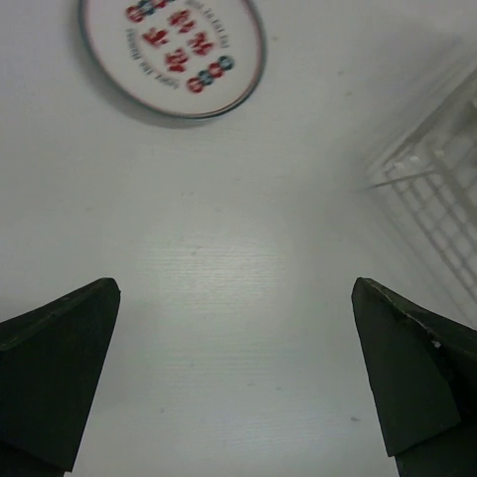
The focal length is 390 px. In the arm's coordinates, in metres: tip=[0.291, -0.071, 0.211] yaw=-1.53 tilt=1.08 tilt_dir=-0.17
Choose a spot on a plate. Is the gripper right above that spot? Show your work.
Plate: pixel (187, 59)
Going straight down, the gripper lands at: (156, 296)
Gap right in the picture ≈ 0.018 m
Gap up in the picture ≈ 0.222 m
Picture right, in the arm's axes = (cos(yaw), sin(yaw)) = (cos(-1.53), sin(-1.53)) = (0.041, -0.999)
Picture up, in the arm's axes = (-sin(yaw), cos(yaw)) = (0.999, 0.041)
Move = gap right · picture right + gap up · picture up = 0.018 · (0.041, -0.999) + 0.222 · (0.999, 0.041) = (0.223, -0.009) m
Target = tip + move = (0.291, -0.071) + (0.223, -0.009) = (0.514, -0.080) m
Distance to move = √(0.223² + (-0.009)²) = 0.223 m
Lined up (within 0.02 m)? 0.223 ≥ 0.02, so no
